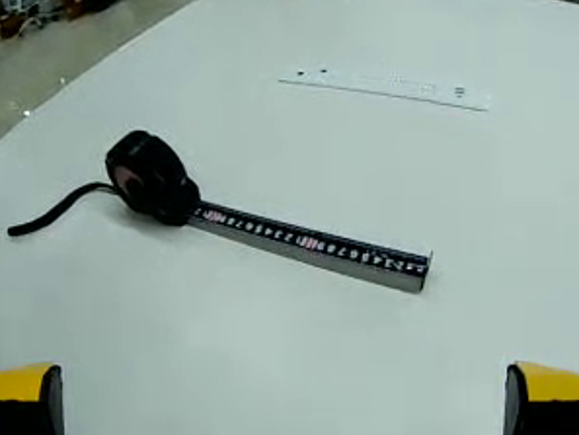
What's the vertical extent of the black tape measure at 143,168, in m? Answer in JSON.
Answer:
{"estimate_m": 0.082}
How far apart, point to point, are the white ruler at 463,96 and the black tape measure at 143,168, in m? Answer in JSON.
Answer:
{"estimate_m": 0.408}
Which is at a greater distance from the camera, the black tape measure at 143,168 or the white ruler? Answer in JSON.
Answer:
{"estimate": "white ruler"}
